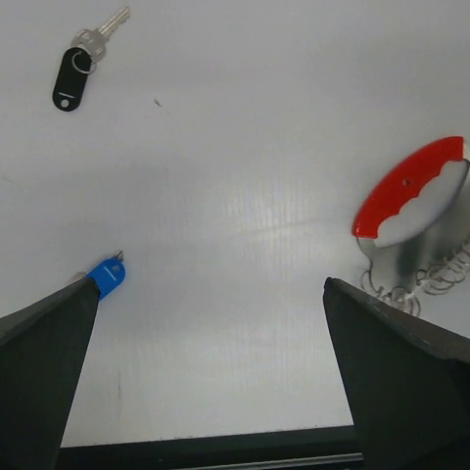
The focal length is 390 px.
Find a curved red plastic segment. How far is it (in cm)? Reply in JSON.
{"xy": [401, 185], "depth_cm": 30.9}
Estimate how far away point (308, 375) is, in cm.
31.6
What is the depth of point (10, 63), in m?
0.290
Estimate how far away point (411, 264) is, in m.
0.314
